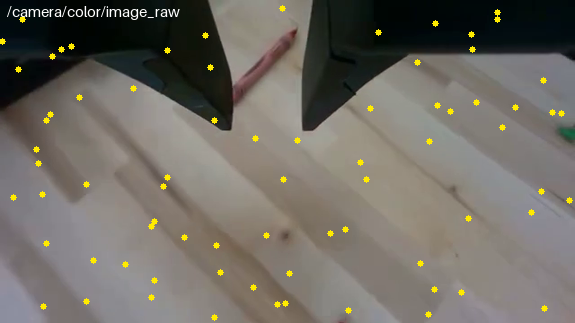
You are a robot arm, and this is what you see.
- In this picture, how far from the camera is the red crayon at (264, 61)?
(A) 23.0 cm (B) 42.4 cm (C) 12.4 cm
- A
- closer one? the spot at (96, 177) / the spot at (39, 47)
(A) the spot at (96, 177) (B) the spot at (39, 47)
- B
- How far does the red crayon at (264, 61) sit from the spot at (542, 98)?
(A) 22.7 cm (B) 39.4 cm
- A
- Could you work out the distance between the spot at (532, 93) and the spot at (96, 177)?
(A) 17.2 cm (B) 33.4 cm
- B
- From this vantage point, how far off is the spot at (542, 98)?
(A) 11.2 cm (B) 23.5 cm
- B
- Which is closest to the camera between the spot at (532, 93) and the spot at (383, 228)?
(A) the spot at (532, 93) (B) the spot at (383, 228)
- B
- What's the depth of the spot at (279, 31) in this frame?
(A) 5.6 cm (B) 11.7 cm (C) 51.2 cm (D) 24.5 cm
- D
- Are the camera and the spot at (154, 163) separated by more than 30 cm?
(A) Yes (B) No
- B
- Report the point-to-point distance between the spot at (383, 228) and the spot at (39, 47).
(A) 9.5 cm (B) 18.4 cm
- B
